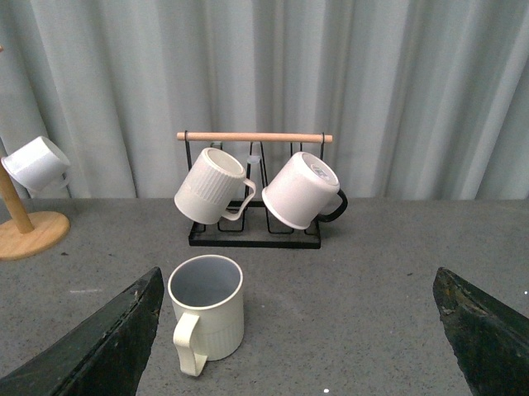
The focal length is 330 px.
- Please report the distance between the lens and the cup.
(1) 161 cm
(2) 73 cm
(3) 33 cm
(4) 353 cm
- (3) 33 cm
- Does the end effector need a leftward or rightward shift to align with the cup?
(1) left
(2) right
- (1) left
